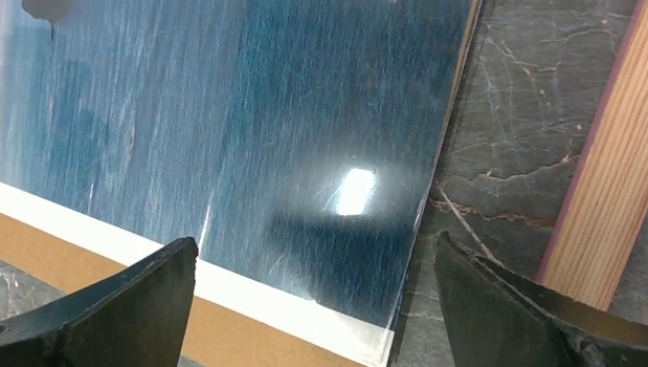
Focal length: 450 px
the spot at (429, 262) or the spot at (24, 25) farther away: spot at (24, 25)
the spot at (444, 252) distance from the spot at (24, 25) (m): 0.23
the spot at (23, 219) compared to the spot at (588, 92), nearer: spot at (588, 92)
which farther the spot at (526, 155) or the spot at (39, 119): spot at (39, 119)
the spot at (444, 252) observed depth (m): 0.14
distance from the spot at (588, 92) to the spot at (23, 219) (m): 0.27
